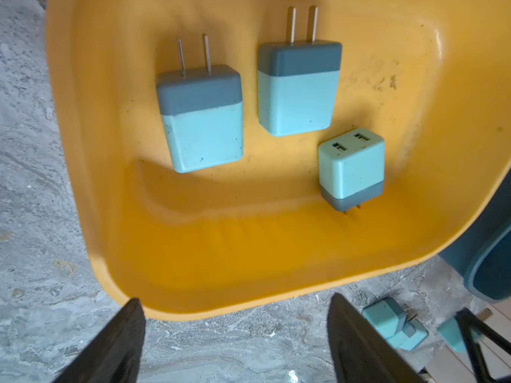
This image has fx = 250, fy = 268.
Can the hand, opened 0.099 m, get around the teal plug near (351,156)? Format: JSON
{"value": true}
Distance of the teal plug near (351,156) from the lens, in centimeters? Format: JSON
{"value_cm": 16.9}
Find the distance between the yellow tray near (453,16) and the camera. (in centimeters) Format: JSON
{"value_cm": 16.3}
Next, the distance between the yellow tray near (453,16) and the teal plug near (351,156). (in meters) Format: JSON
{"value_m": 0.107}
